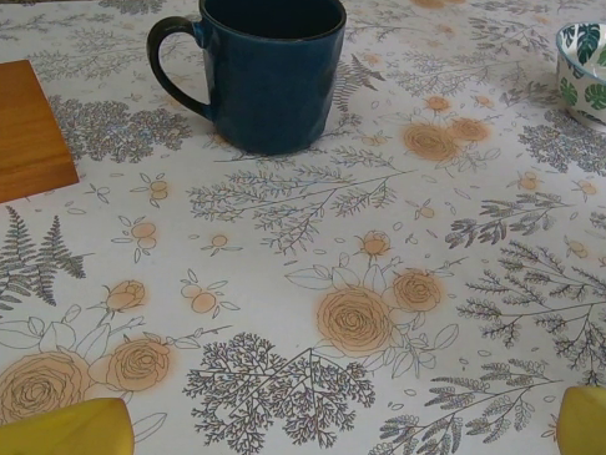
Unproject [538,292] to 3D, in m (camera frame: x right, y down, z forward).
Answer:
(0.137, 0.038, 0.273)

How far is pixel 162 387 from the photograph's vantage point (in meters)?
0.219

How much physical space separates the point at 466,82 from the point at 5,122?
0.356 m

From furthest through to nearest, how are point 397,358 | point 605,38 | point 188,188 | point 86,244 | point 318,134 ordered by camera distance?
point 605,38 > point 318,134 > point 188,188 > point 86,244 > point 397,358

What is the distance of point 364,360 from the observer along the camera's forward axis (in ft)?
0.773

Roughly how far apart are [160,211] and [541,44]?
43.8 cm

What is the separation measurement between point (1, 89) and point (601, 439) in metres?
0.373

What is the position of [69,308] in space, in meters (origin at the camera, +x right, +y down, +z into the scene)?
(-0.114, 0.040, 0.242)

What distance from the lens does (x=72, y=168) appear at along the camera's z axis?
0.964 feet

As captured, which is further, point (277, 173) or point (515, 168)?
point (515, 168)

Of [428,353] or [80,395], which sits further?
[428,353]

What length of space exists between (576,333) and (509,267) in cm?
5.2

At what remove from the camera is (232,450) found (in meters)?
0.202

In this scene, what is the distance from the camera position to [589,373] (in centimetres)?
23.9

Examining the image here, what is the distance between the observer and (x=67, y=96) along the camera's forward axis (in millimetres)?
359

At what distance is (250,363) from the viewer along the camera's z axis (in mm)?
230

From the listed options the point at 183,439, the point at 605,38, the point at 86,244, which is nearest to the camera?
the point at 183,439

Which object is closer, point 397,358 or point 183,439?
point 183,439

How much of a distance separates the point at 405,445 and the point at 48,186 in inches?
9.58

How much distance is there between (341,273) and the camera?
0.271m

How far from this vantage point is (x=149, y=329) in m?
0.238

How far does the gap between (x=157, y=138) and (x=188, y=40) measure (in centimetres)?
14.2

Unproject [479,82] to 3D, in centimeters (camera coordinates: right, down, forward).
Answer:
(16.0, -13.1, 43.2)
